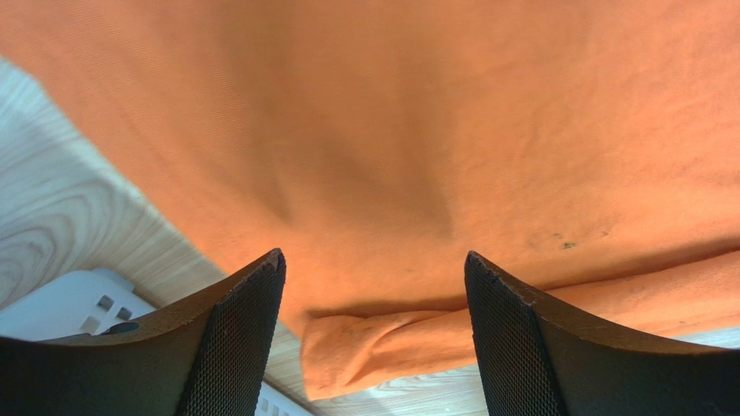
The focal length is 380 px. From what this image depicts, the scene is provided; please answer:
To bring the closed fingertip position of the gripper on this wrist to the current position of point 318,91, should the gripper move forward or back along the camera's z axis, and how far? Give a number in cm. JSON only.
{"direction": "back", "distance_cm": 2.0}

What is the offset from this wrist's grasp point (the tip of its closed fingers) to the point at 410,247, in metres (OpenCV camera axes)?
(0.017, -0.003, 0.023)

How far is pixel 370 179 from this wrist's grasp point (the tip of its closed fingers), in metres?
0.03

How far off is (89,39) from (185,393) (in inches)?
4.75

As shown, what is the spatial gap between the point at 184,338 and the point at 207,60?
9.4 centimetres

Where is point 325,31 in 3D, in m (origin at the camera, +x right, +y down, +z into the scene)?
(-0.015, -0.056, 0.117)

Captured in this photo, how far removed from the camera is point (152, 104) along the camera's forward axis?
5.40 inches

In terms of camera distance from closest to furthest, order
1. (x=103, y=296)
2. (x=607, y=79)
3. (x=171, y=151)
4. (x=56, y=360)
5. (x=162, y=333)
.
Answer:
1. (x=56, y=360)
2. (x=162, y=333)
3. (x=607, y=79)
4. (x=171, y=151)
5. (x=103, y=296)

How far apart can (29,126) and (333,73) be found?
0.12 m

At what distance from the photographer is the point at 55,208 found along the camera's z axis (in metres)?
0.17

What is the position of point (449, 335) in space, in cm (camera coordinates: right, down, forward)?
(4.1, 6.9, 20.9)

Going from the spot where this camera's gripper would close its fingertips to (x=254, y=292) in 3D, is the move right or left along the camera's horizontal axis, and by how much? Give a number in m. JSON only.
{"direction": "left", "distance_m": 0.035}

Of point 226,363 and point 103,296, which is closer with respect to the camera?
point 226,363

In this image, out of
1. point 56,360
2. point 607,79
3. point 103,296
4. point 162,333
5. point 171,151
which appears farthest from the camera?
point 103,296

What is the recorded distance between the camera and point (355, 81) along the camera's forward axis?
0.414 feet

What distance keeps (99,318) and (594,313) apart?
0.24 meters

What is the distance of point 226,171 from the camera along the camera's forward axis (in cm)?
15.4

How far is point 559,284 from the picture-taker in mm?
182

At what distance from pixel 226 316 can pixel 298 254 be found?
3.53 inches

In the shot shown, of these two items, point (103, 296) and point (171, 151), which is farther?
point (103, 296)

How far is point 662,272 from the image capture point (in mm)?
171

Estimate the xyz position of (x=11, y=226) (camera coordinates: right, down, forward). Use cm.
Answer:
(-18.0, 0.7, 18.4)

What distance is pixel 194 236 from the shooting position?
17.8 cm

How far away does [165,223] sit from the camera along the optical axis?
0.17 m

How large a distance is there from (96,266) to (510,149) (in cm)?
21.4

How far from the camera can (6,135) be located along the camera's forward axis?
5.90 inches
